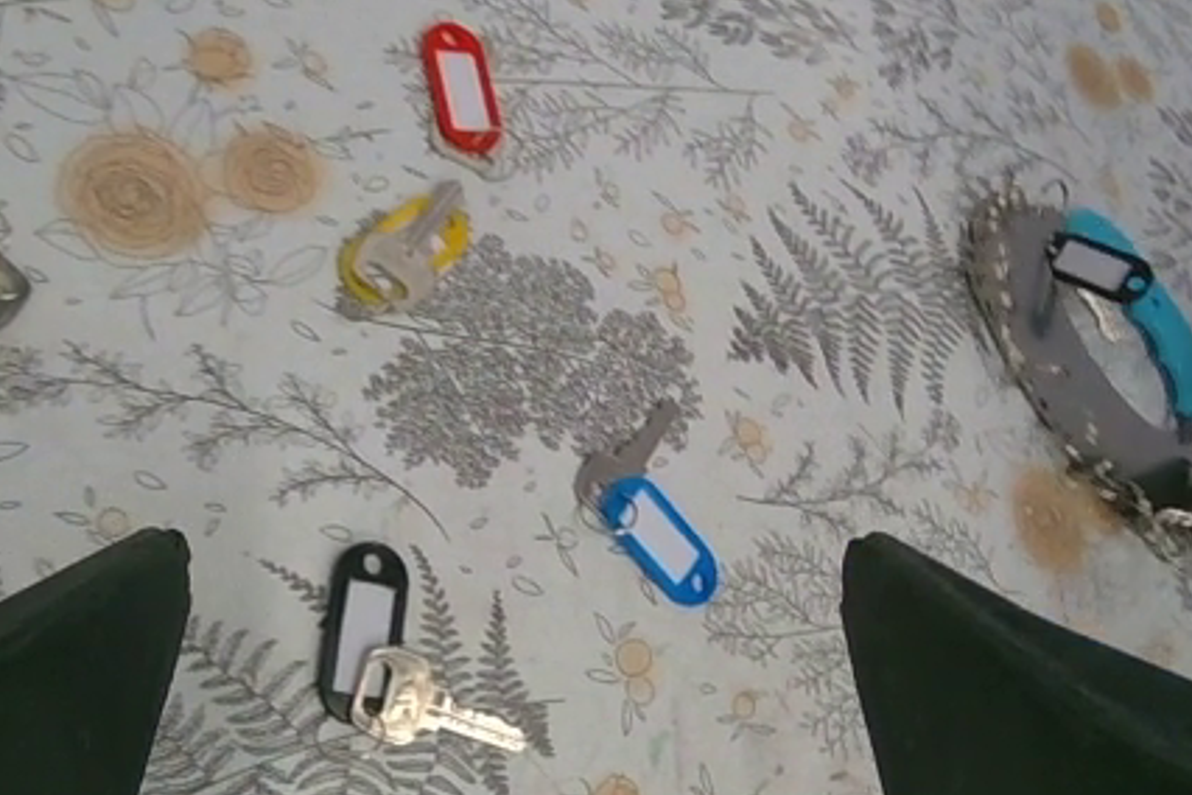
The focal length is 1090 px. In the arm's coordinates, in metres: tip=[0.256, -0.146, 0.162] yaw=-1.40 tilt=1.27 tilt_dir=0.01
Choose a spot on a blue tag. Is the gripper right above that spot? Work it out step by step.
Blue tag: pixel (644, 519)
Going straight down, the gripper lands at: (238, 675)
Error right in the image ~ 0.121 m
Error up in the image ~ 0.055 m
Image right, in the arm's axes = (cos(yaw), sin(yaw)) = (cos(-1.40), sin(-1.40)) = (0.170, -0.985)
Image up, in the arm's axes = (-sin(yaw), cos(yaw)) = (0.985, 0.170)
Move = error right * image right + error up * image up = 0.121 * (0.170, -0.985) + 0.055 * (0.985, 0.170) = (0.075, -0.110) m
Target = tip + move = (0.256, -0.146) + (0.075, -0.110) = (0.331, -0.256) m
Length of the move = sqrt(0.075**2 + (-0.110)**2) = 0.133 m
Lined up (within 0.02 m)? 0.133 >= 0.02, so no
